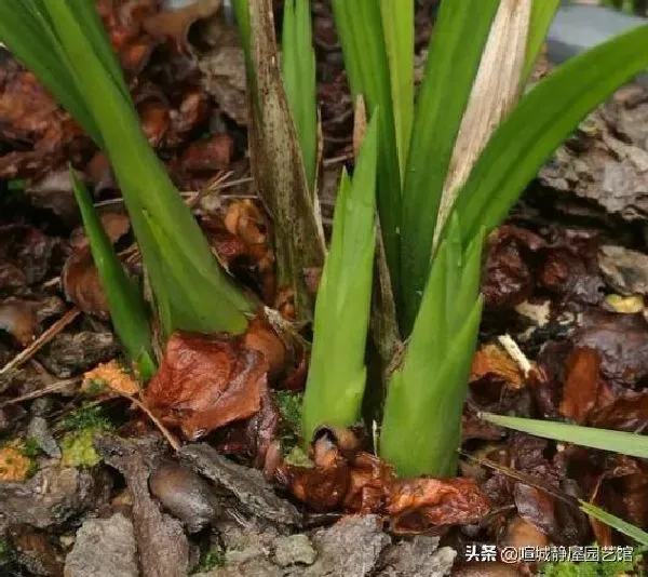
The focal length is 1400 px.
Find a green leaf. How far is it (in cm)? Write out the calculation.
Position in the image: (345, 299)
Opposite edges: (309, 442), (374, 115)
Size in pixels = √((374 − 309)² + (442 − 115)²) = 333 px
Real size ≈ 7.0 cm
Depth = focal length × real size ÷ size in pixels = 1400 × 7.0 ÷ 333 = 29.4 cm
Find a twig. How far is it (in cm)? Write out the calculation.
Position in the image: (154, 420)
Opposite edges: (118, 391), (180, 447)
Size in pixels = √((180 − 118)² + (447 − 391)²) = 84 px
Real size ≈ 1.9 cm
Depth = focal length × real size ÷ size in pixels = 1400 × 1.9 ÷ 84 = 31.7 cm
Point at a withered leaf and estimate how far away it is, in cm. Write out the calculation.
Position in the image: (206, 383)
Opposite edges: (146, 399), (267, 367)
Size in pixels = √((267 − 146)² + (399 − 367)²) = 125 px
Real size ≈ 2.9 cm
Depth = focal length × real size ÷ size in pixels = 1400 × 2.9 ÷ 125 = 32.5 cm
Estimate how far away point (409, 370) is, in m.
0.289
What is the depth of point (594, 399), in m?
0.340
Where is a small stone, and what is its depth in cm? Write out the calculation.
Position in the image: (185, 495)
Opposite edges: (156, 469), (212, 521)
Size in pixels = √((212 − 156)² + (521 − 469)²) = 76 px
Real size ≈ 1.7 cm
Depth = focal length × real size ÷ size in pixels = 1400 × 1.7 ÷ 76 = 31.3 cm
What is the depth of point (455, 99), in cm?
30.6
